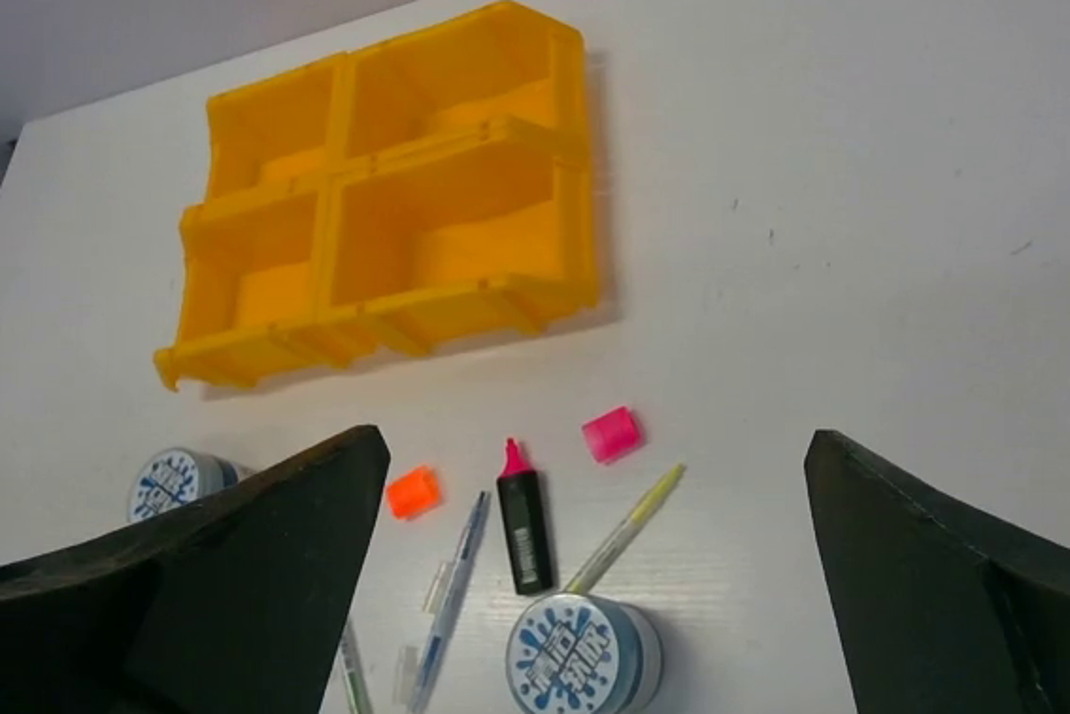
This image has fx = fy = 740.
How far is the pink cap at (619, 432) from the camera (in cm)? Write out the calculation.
Physical size: about 3.3 cm
Edges: (590, 447), (637, 423)
Apparent size = sqrt((637 - 590)^2 + (447 - 423)^2) = 53 px
Depth = focal length * physical size / apparent size = 740 * 3.3 / 53 = 46.1 cm
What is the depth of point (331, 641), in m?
0.125
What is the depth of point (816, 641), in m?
0.393
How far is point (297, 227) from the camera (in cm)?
59.0
